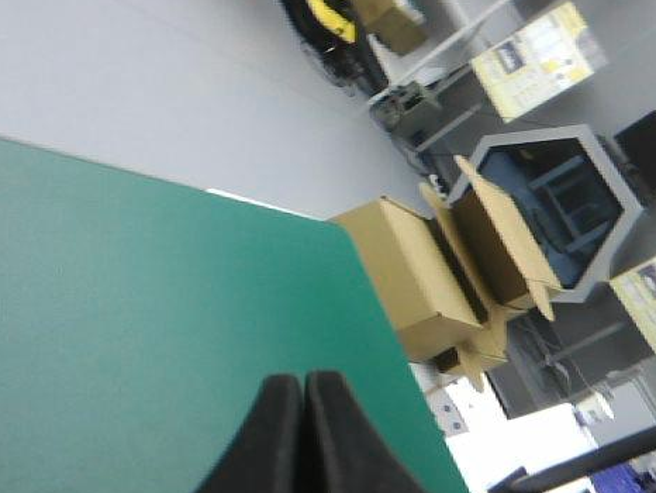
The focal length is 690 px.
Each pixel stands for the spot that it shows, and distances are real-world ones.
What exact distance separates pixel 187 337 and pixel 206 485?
57.9 cm

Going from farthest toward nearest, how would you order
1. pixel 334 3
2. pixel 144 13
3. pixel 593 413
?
pixel 334 3 > pixel 144 13 > pixel 593 413

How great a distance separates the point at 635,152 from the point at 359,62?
1.455 metres

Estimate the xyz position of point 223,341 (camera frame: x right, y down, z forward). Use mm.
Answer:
(-104, 94, 686)

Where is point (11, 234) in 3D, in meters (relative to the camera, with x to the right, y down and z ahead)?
(-0.251, -0.010, 0.546)

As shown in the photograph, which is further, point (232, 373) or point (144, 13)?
point (144, 13)

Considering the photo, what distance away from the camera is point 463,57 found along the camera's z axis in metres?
3.996

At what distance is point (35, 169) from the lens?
23.97 inches

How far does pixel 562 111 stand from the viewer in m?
3.837

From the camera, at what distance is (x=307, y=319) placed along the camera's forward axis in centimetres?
84.9

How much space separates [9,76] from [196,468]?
1.452 meters

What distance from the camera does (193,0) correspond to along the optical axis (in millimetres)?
2806

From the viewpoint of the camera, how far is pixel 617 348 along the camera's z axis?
145.47 inches

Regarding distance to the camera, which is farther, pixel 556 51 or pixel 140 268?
pixel 556 51

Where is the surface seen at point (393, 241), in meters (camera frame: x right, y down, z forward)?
(0.139, -0.011, 1.492)

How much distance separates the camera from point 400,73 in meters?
3.935

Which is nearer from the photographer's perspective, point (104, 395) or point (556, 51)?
point (104, 395)

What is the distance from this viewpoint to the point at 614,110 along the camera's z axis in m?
3.736

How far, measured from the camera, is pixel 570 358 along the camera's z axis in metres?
3.782

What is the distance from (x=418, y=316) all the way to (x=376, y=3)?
2582 mm

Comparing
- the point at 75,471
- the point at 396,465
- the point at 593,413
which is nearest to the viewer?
the point at 396,465

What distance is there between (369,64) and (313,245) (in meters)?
2.868

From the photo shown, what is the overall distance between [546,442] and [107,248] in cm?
117.4
